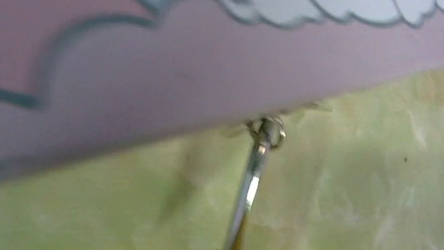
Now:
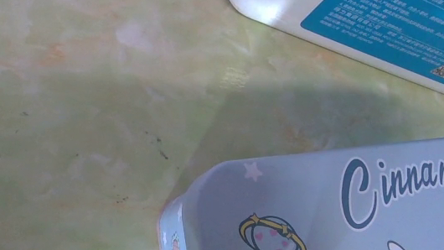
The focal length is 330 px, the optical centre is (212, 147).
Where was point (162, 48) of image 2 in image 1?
out of view
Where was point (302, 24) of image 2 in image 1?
out of view
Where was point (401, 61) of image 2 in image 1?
out of view
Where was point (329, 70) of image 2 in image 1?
out of view
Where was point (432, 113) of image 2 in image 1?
out of view
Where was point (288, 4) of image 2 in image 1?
out of view
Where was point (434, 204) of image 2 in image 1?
out of view
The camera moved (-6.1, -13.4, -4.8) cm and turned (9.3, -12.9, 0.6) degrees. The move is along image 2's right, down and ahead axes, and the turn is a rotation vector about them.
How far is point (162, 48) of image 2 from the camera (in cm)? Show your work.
Same point in image 1: out of view, so can't triangulate
Depth by eye ≈ 18.8 cm
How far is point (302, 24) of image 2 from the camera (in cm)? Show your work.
Same point in image 1: out of view, so can't triangulate
Depth by eye ≈ 20.3 cm
